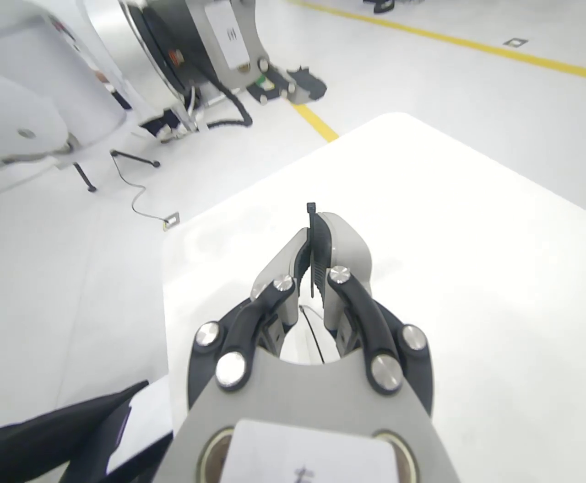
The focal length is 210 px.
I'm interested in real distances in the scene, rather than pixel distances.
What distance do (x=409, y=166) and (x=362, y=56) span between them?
2.41 metres

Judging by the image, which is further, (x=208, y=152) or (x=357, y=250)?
(x=208, y=152)

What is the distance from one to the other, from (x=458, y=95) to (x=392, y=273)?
1837 mm

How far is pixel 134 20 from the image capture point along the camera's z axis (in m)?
0.14

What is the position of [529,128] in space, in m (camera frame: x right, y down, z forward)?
(1.280, -0.568, 1.193)

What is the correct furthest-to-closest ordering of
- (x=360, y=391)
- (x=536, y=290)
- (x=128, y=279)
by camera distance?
(x=128, y=279) > (x=536, y=290) > (x=360, y=391)

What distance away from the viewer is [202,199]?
1.55 m

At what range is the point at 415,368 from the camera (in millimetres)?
60

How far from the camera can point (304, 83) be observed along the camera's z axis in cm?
21.6

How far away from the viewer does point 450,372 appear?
21.5cm

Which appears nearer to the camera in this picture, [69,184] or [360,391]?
[360,391]

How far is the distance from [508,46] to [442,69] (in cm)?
53.1

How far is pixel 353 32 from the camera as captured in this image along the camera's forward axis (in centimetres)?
245.7

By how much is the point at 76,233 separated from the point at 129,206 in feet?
1.44

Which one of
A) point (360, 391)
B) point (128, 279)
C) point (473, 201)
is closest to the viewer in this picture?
point (360, 391)

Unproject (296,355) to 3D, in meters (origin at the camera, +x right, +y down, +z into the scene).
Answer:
(-0.017, 0.163, 0.256)

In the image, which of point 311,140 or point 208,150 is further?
point 208,150

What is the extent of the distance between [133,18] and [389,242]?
1.115 feet

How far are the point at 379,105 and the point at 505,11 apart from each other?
170.2 cm

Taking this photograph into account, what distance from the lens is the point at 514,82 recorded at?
1414 mm

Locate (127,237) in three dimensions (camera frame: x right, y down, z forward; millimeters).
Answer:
(-1343, 83, 1498)

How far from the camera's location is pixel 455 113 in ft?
4.58

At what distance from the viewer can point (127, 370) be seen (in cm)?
98.4
